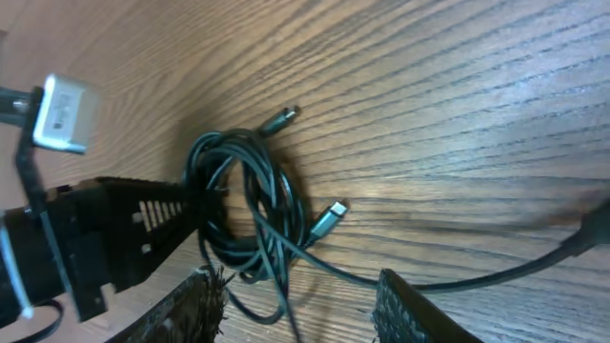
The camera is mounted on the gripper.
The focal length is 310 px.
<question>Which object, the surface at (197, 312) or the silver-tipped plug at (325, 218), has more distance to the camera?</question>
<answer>the silver-tipped plug at (325, 218)</answer>
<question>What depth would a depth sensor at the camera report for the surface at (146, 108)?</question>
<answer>32.5 cm</answer>
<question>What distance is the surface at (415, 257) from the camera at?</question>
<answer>16.4 cm</answer>
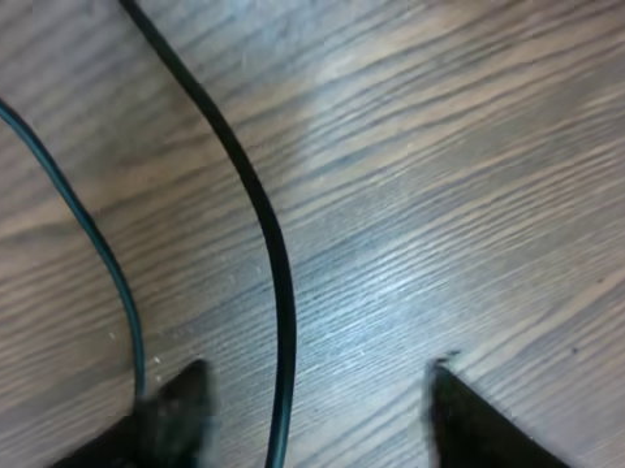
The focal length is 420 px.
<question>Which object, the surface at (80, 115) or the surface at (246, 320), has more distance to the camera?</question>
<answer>the surface at (246, 320)</answer>
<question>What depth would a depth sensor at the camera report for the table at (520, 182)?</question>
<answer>19.5 cm</answer>
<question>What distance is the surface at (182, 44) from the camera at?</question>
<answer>15.6 cm</answer>
